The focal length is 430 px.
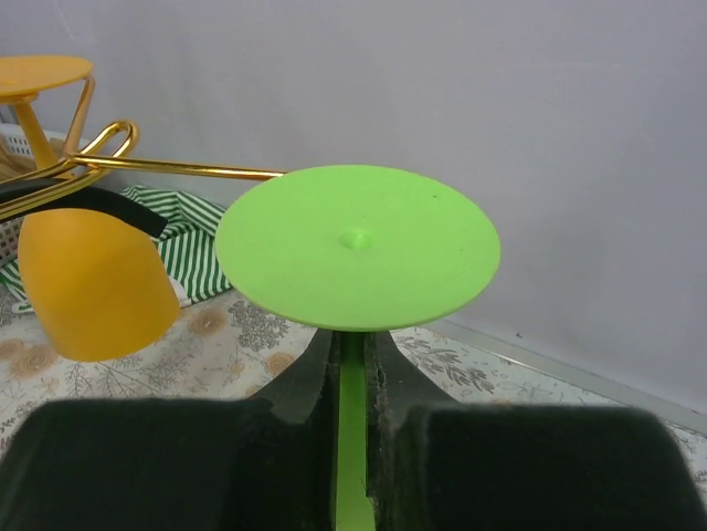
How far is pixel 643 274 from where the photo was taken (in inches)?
13.91

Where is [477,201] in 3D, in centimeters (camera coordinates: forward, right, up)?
(38.9, 10.8, 6.2)

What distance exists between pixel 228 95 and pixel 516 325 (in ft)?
1.28

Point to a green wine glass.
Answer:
(357,246)

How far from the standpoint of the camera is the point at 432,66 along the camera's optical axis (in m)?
0.34

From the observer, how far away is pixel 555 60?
0.30m

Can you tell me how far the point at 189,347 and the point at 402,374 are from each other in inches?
15.93

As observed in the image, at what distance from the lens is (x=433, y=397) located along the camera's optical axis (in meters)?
0.08

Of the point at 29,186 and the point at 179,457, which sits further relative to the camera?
the point at 29,186

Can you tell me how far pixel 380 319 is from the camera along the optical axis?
0.305ft

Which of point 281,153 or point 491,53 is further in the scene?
point 281,153

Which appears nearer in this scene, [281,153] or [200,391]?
[200,391]

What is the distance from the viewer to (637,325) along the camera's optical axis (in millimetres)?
382

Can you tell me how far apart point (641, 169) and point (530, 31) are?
0.13 metres

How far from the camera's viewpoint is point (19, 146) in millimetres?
645

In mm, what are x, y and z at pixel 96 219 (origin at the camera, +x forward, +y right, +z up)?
(244, -148, 29)

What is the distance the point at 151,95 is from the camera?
1.707 feet

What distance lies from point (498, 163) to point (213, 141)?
334 mm
